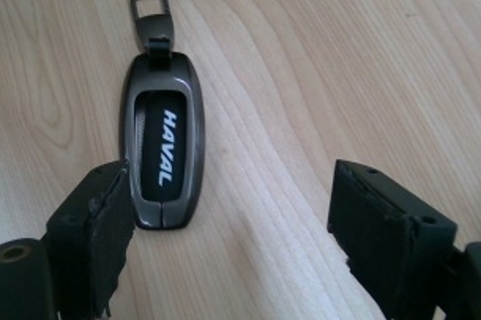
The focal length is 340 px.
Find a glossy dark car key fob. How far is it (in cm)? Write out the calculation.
Location: (163, 109)
Edges: (123, 107), (202, 107)
Apparent span = 202 - 123 = 79 px
Real span: about 3.8 cm
Depth = focal length * real span / apparent span = 340 * 3.8 / 79 = 16.4 cm
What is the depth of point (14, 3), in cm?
19.7
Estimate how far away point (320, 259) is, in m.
0.165
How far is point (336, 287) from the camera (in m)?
0.162
